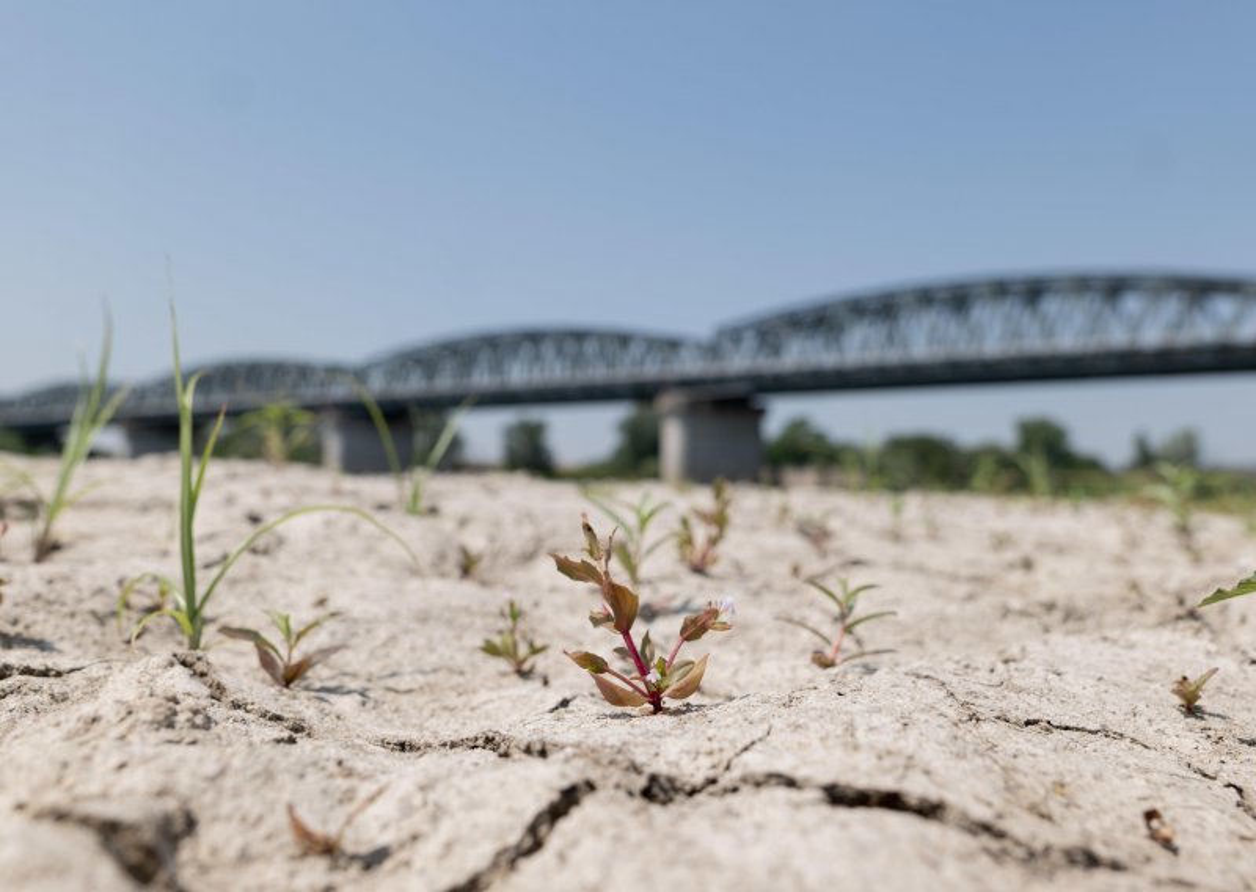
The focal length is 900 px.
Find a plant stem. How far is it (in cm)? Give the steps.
Pixel: (642, 671)
Opposite edges: (624, 632), (660, 712)
Apparent size = √((660 − 624)² + (712 − 632)²) = 88 px
True size ≈ 2.5 cm
Distance from the camera = focal length × true size ÷ apparent size = 900 × 2.5 ÷ 88 = 25.6 cm
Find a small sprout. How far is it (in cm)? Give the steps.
Pixel: (642, 652)
Opposite edges: (583, 519), (683, 698)
Apparent size = √((683 − 583)² + (698 − 519)²) = 205 px
True size ≈ 6.1 cm
Distance from the camera = focal length × true size ÷ apparent size = 900 × 6.1 ÷ 205 = 26.8 cm
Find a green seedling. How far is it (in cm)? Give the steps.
Pixel: (187, 526)
Opposite edges: (171, 303), (193, 649)
Apparent size = √((193 − 171)² + (649 − 303)²) = 347 px
True size ≈ 12.2 cm
Distance from the camera = focal length × true size ÷ apparent size = 900 × 12.2 ÷ 347 = 31.6 cm
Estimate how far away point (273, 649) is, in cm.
29.7
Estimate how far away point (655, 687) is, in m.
0.26
